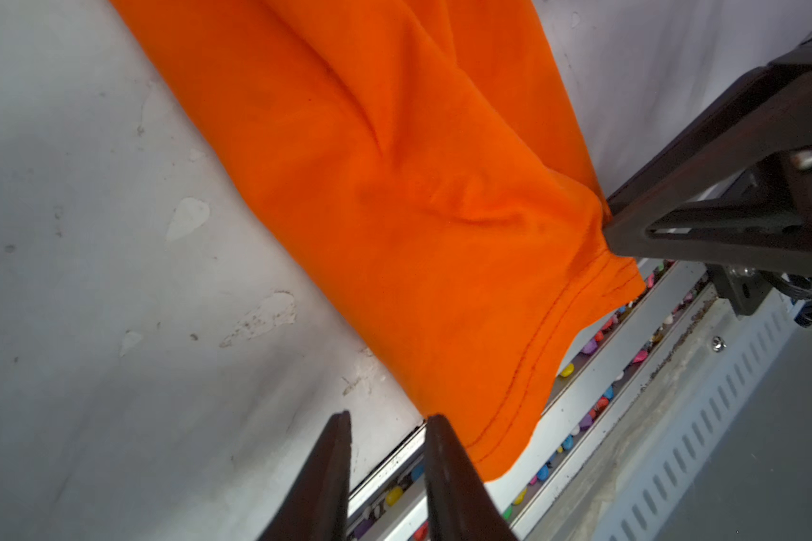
Which ways, and how much each, should the gripper shift so its fingertips land on the orange t-shirt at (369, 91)? A rough figure will do. Answer: 9 mm to the left / 84 mm up / 72 mm forward.
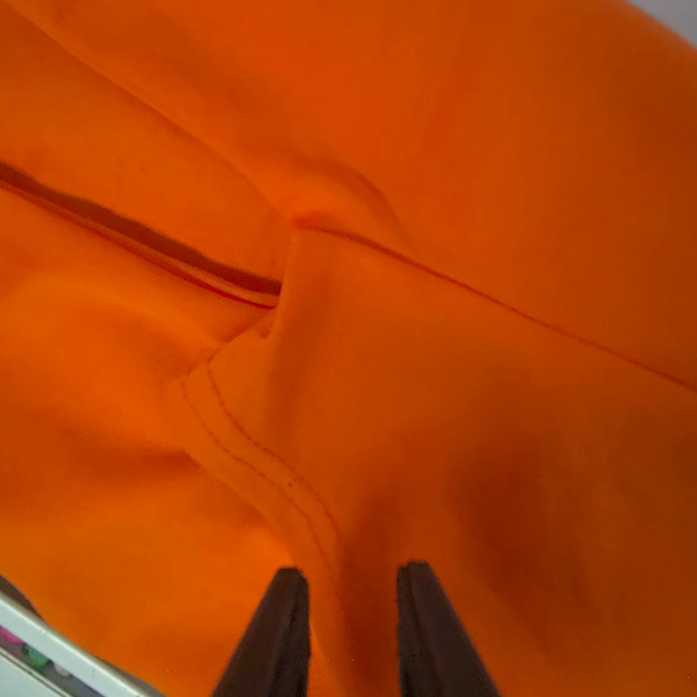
Which ways, and how much each, should the gripper shift so its fingertips land on the orange shirt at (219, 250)? A rough figure will do. Answer: 36 mm to the left / 47 mm up / 60 mm forward.
